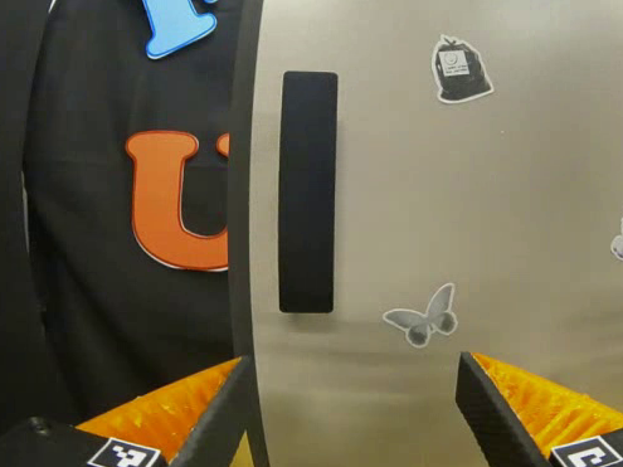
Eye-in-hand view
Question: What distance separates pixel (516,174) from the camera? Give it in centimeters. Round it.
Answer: Depth: 24 cm.

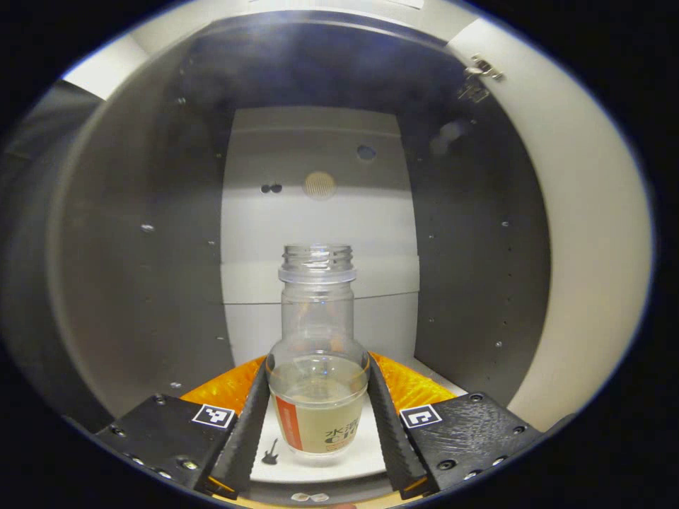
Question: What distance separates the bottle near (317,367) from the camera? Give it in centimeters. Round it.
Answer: Depth: 10 cm.

